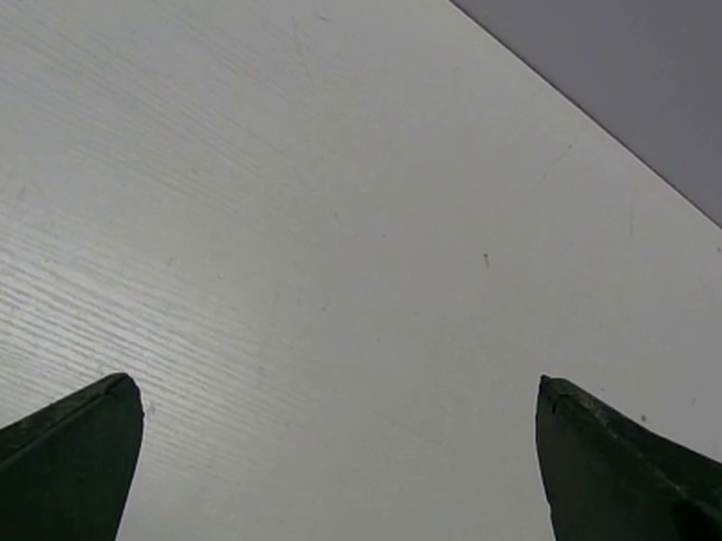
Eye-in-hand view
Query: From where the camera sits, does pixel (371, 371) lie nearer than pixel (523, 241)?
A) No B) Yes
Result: B) Yes
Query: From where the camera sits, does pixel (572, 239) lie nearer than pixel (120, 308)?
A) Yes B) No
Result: B) No
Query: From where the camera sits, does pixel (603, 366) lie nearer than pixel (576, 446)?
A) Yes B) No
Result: B) No
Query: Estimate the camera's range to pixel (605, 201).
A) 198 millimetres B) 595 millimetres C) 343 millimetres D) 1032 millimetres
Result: B) 595 millimetres
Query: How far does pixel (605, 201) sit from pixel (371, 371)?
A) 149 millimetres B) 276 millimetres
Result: B) 276 millimetres
